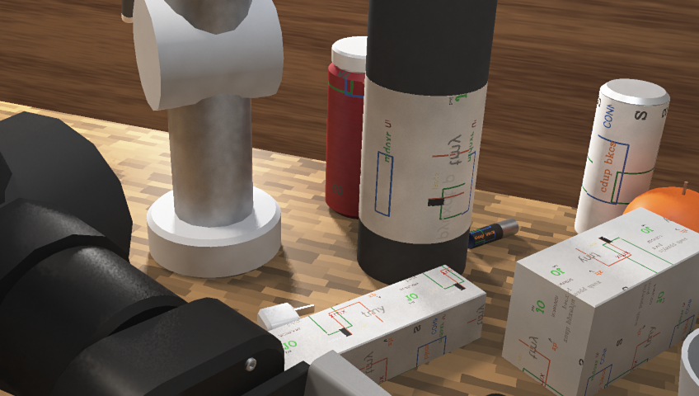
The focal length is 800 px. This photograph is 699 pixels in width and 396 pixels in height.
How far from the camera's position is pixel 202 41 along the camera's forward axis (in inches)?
21.16

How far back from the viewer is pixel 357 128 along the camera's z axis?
25.96 inches

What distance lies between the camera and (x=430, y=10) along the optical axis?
51.3 centimetres

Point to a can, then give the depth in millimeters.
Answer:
(621,149), 631 millimeters

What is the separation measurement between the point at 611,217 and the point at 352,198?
0.704 ft

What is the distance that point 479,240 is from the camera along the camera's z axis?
661mm

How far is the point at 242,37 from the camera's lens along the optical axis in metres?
0.549

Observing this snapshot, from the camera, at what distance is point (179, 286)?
23.70 inches

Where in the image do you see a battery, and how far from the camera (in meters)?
[492,233], 0.668 meters

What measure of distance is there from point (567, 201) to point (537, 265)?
22.76 inches

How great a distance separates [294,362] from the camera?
468 mm

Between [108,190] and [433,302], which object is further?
[433,302]

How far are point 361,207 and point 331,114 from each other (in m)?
0.098

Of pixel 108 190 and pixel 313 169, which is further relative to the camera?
pixel 313 169

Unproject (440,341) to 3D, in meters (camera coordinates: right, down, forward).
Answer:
(0.060, 0.095, 0.532)

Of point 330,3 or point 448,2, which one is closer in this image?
point 448,2

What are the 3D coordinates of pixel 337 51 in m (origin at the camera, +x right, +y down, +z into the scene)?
(-0.010, -0.118, 0.647)

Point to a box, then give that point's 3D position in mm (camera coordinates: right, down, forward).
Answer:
[602,303], at (148, 61, 468)

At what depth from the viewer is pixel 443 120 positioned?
1.798 ft

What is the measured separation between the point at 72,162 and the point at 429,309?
24.7 centimetres
